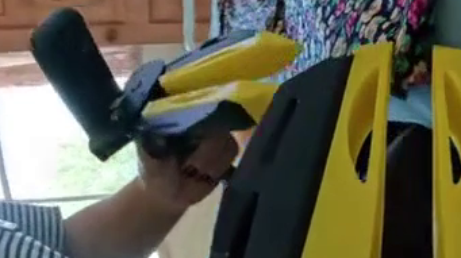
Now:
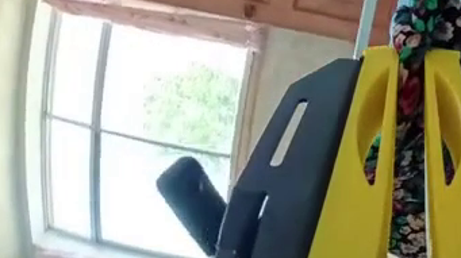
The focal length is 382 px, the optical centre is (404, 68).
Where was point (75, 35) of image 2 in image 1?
out of view
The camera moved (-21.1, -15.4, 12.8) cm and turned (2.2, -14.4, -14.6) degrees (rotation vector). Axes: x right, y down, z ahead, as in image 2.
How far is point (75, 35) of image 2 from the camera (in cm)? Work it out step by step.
In image 1: out of view, so can't triangulate
Depth ~ 244.1 cm
